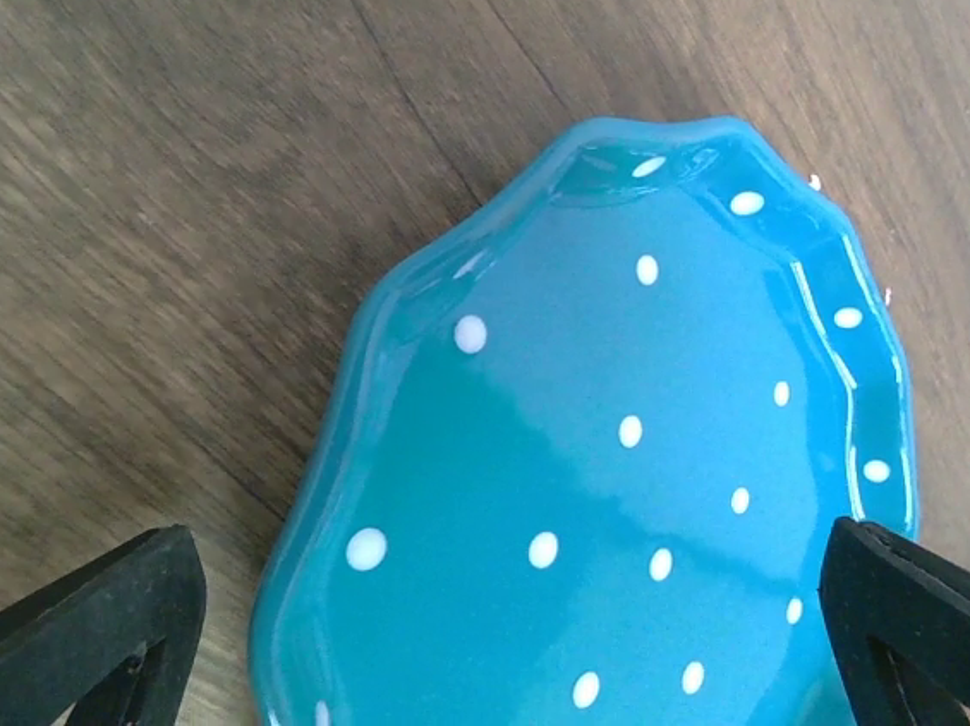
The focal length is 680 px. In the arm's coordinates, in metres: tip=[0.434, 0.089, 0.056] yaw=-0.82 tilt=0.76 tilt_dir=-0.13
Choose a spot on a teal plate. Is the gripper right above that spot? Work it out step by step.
Teal plate: pixel (613, 407)
Spot straight below the gripper: (391, 510)
Error right in the image ≈ 0.057 m
Error up in the image ≈ 0.016 m
Image right, in the arm's axes = (cos(yaw), sin(yaw)) = (cos(-0.82), sin(-0.82)) = (0.682, -0.731)
Image up, in the arm's axes = (-sin(yaw), cos(yaw)) = (0.731, 0.682)
Move = error right * image right + error up * image up = 0.057 * (0.682, -0.731) + 0.016 * (0.731, 0.682) = (0.051, -0.031) m
New position = tip + move = (0.434, 0.089) + (0.051, -0.031) = (0.485, 0.058) m
Distance to move = sqrt(0.051^2 + (-0.031)^2) = 0.060 m
Lined up (within 0.02 m)? 0.060 >= 0.02, so no
